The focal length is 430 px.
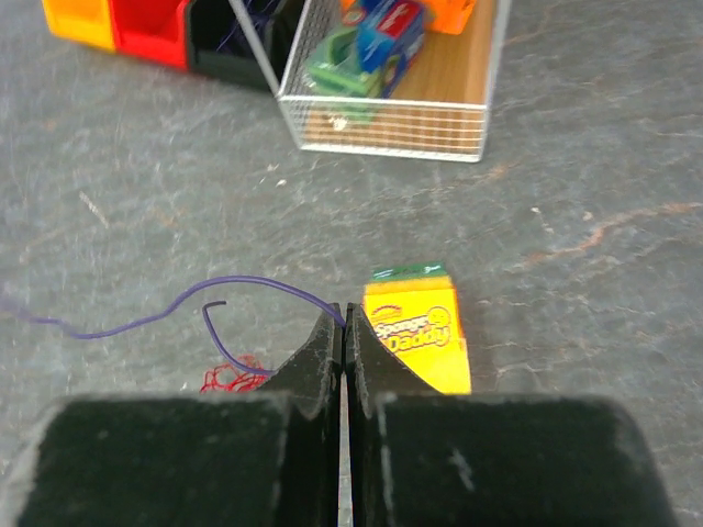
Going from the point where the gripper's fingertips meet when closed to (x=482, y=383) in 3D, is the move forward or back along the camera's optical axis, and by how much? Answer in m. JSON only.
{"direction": "forward", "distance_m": 0.220}

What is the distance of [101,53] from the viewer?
23.69 inches

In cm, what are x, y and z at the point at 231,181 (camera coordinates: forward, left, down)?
(48.6, 13.4, -9.4)

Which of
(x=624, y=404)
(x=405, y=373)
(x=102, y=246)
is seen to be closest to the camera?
(x=405, y=373)

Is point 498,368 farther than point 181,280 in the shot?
No

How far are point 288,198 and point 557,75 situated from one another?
1.077ft

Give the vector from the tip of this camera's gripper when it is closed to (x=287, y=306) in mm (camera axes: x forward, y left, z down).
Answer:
(273, 59, 24)

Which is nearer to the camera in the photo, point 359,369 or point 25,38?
point 359,369

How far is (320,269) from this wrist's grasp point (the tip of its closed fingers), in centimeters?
28.3

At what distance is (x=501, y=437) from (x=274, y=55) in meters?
0.528

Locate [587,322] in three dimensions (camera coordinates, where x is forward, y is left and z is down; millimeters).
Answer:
(375, -209, 51)

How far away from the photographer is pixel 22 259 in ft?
1.617

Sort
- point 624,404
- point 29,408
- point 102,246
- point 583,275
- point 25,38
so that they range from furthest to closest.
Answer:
point 25,38 → point 102,246 → point 29,408 → point 583,275 → point 624,404

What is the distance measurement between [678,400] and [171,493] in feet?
1.408

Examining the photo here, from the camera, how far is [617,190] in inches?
16.28

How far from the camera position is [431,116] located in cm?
45.8

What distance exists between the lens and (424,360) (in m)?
0.319

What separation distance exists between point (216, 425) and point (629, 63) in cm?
58.4

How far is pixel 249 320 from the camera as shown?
1.389ft

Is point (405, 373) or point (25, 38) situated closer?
point (405, 373)

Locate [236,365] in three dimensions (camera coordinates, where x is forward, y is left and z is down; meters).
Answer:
(0.406, 0.107, 0.096)

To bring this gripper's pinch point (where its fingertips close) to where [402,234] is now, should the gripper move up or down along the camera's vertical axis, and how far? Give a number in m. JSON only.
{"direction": "up", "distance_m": 0.048}

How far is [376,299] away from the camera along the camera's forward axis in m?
0.341

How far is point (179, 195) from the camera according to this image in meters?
0.490

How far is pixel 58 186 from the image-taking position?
1.720ft

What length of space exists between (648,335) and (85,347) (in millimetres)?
535

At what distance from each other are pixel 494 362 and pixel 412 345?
98mm
